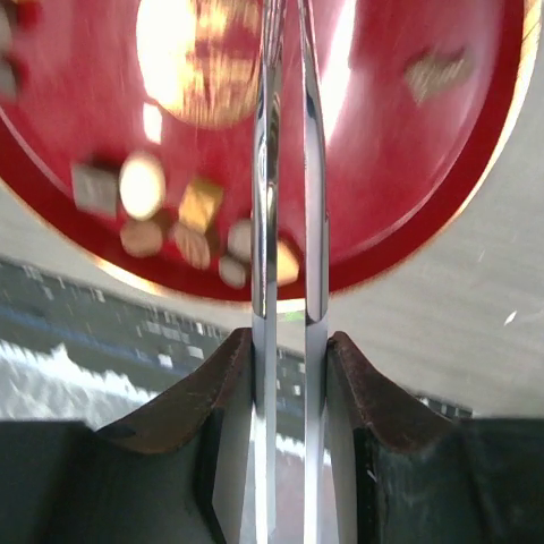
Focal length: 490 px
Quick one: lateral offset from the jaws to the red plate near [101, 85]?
left: 10.5 centimetres
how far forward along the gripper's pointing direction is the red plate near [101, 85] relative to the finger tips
17.3 centimetres
